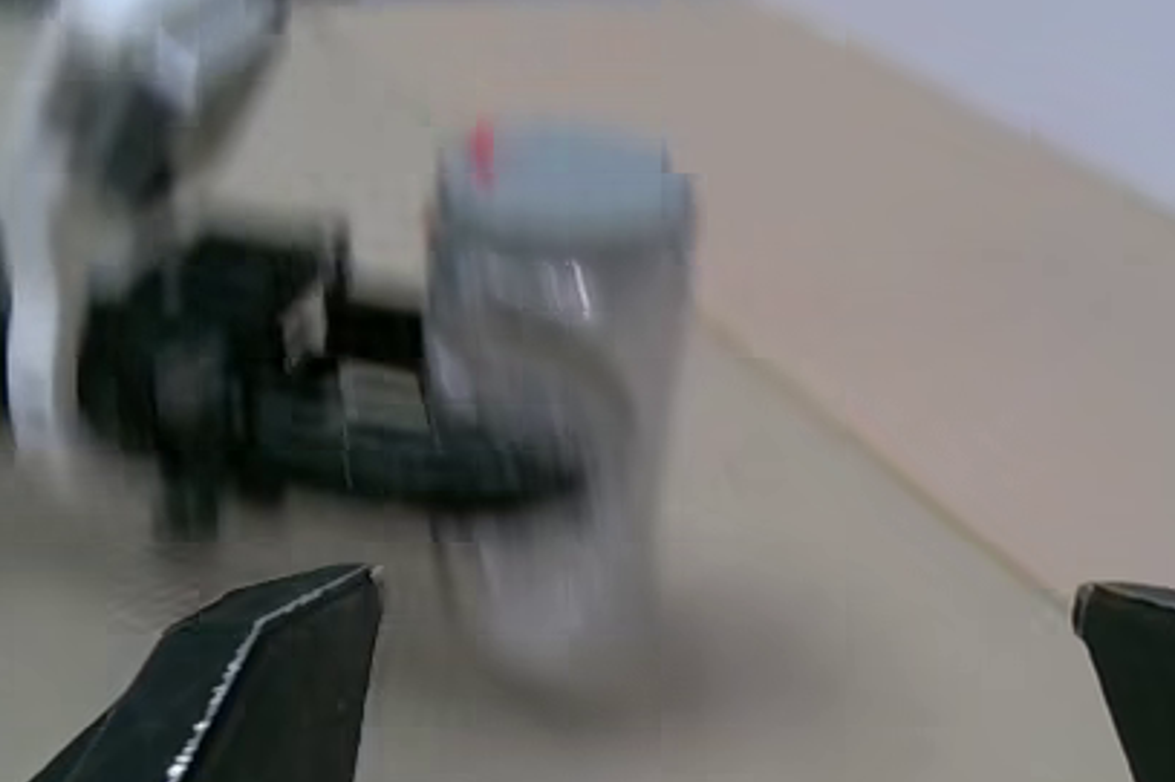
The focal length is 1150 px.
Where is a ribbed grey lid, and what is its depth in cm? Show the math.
Position in the image: (523, 186)
Opposite edges: (440, 187), (688, 187)
Span in the image = 688 - 440 = 248 px
True span ≈ 5.2 cm
Depth = focal length · true span / span in the image = 1150 · 5.2 / 248 = 24.1 cm
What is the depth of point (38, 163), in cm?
21.5
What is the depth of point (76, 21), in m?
0.201
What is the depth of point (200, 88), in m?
0.217
